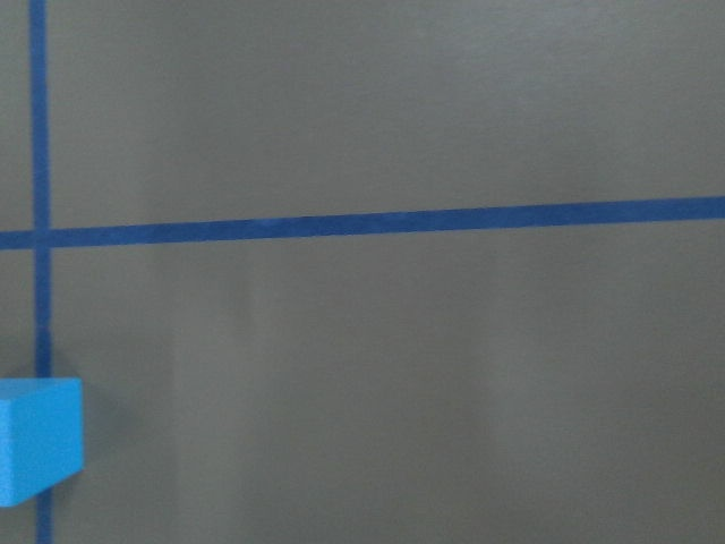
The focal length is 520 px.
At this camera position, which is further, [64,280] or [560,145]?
[64,280]

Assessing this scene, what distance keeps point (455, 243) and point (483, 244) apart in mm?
13

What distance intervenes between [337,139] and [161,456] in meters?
0.189

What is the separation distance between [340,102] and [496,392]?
0.531ft

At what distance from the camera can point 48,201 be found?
0.926 feet

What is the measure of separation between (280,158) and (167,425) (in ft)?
0.499

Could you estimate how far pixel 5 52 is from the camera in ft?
0.932

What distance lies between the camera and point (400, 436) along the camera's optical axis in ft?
0.851

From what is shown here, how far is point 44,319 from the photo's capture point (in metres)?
0.284

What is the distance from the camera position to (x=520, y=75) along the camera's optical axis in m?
0.249

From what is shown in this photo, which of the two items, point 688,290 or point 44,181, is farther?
point 44,181

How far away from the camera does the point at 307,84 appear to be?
262 millimetres

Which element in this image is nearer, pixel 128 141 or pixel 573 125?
pixel 573 125

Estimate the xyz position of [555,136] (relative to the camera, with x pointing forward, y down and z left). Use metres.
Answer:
(0.247, -0.063, -0.091)

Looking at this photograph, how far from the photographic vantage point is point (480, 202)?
9.94 inches

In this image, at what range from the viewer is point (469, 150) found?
25.3 centimetres

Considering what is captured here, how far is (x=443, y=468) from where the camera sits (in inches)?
10.12

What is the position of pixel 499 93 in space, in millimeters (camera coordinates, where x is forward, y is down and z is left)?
(250, -84, -65)

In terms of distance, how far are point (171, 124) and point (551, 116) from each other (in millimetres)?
190

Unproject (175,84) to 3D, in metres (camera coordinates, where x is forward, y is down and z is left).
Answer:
(0.272, -0.096, 0.098)

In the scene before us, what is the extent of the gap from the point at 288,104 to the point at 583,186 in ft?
0.490
